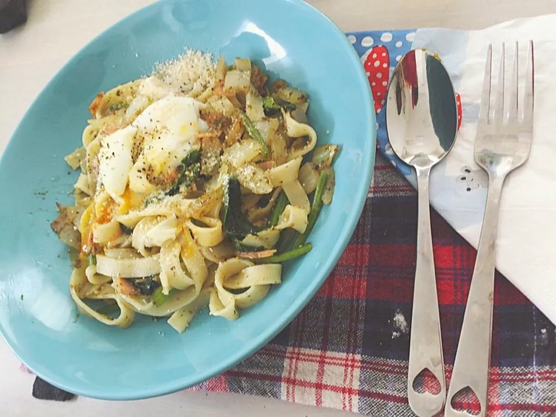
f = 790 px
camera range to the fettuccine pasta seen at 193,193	40 cm
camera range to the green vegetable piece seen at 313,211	37 cm
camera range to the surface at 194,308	39 cm
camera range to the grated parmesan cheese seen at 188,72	43 cm
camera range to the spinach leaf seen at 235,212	39 cm
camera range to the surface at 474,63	41 cm
